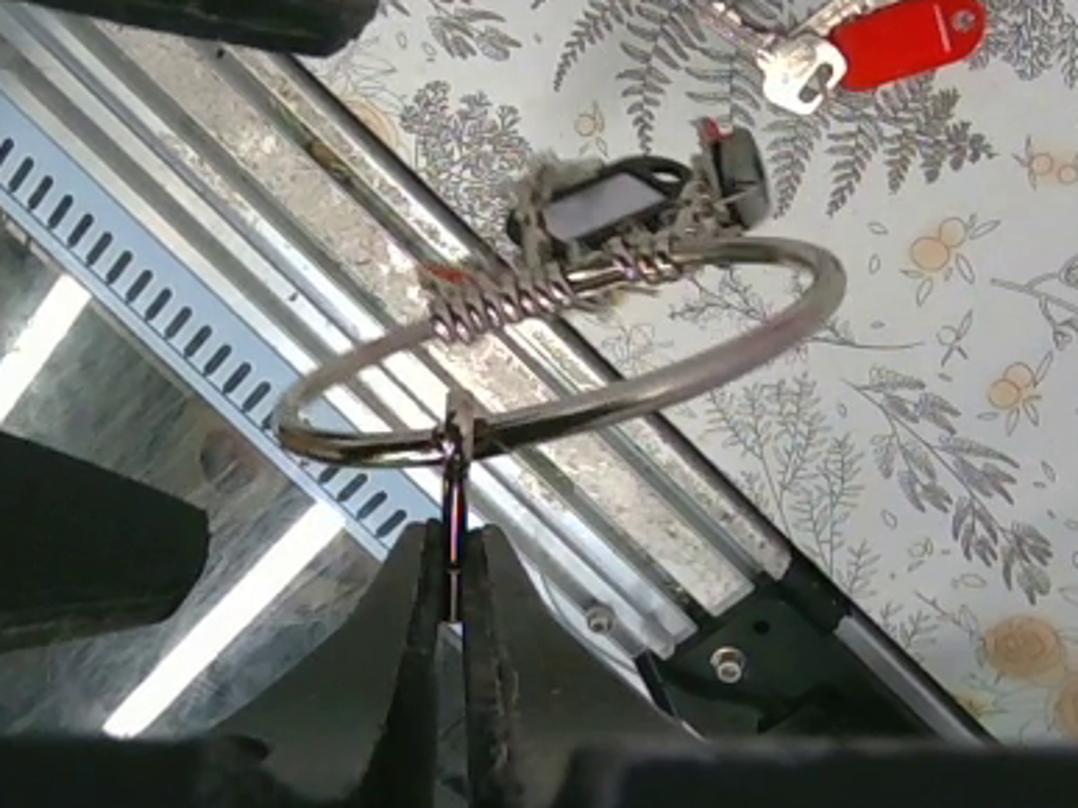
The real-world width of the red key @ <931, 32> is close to 2.2 cm.
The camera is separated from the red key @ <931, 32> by 33.2 cm.
